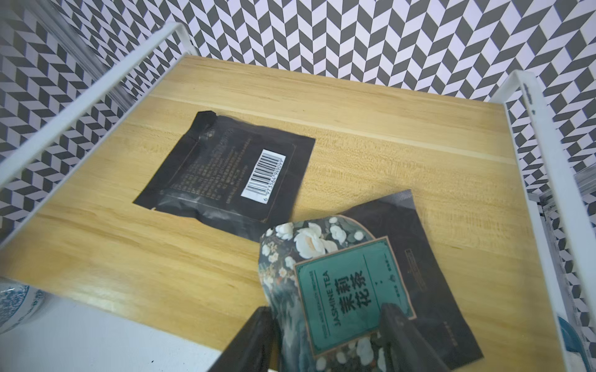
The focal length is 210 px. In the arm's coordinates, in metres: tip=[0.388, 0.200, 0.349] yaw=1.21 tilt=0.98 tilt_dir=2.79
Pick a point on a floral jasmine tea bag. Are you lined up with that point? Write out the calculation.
Floral jasmine tea bag: at (309, 238)
Where the gripper would land if it went straight down: (314, 313)
Gap right in the picture ≈ -0.002 m
Gap up in the picture ≈ 0.026 m
Picture right, in the arm's axes = (cos(yaw), sin(yaw)) = (cos(1.21), sin(1.21)) = (0.353, 0.936)
Picture up, in the arm's axes = (-sin(yaw), cos(yaw)) = (-0.936, 0.353)
Move = gap right · picture right + gap up · picture up = -0.002 · (0.353, 0.936) + 0.026 · (-0.936, 0.353) = (-0.025, 0.007) m
Goal = tip + move = (0.388, 0.200) + (-0.025, 0.007) = (0.363, 0.207) m
Length of the move = √((-0.025)² + 0.007²) = 0.026 m
Lined up (within 0.02 m)? 0.026 ≥ 0.02, so no
